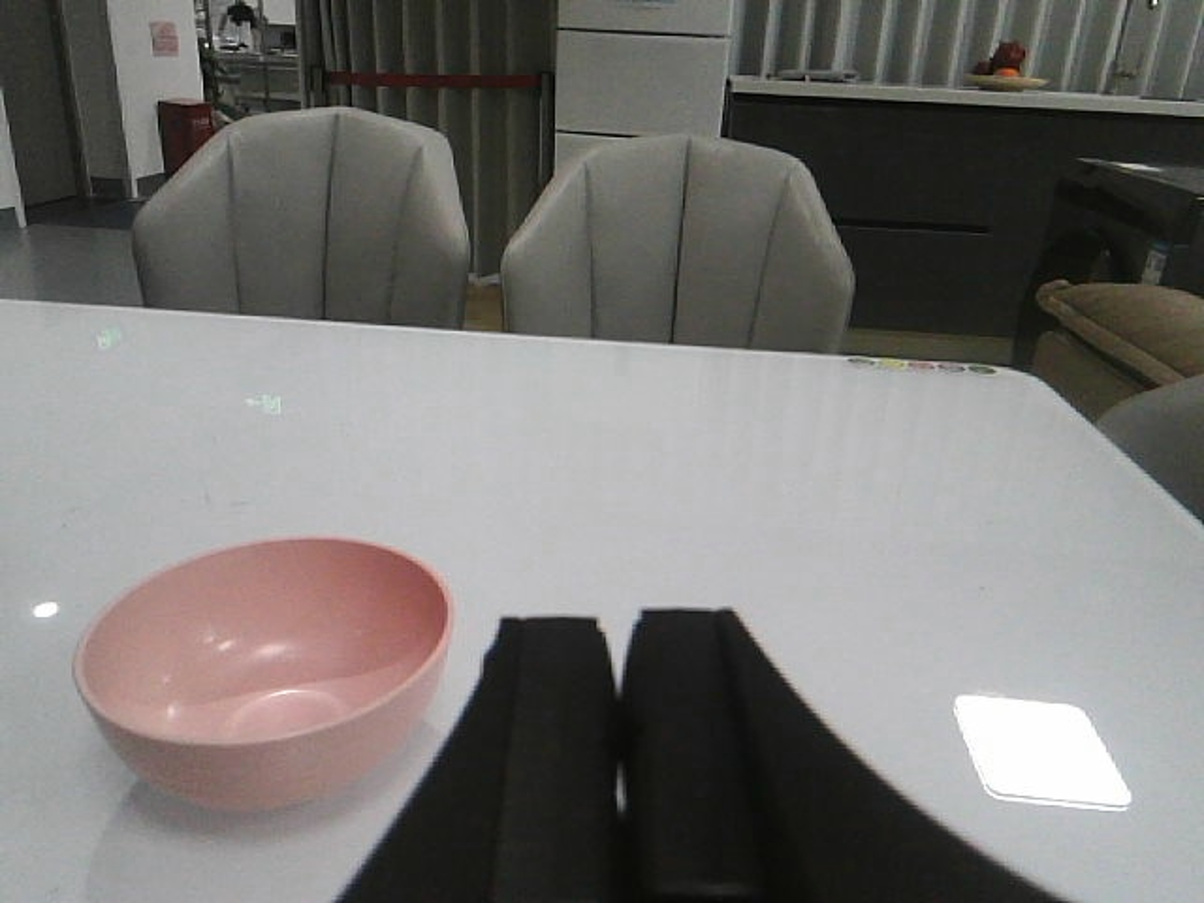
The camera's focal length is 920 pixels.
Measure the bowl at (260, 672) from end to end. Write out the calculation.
Actual size ≈ 13.7 cm
Edge pixels: (96, 721), (450, 624)
Apparent size = sqrt((450 - 96)^2 + (721 - 624)^2) = 367 px
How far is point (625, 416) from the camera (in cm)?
73.7
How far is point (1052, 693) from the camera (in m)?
0.439
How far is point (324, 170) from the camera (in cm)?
141.1
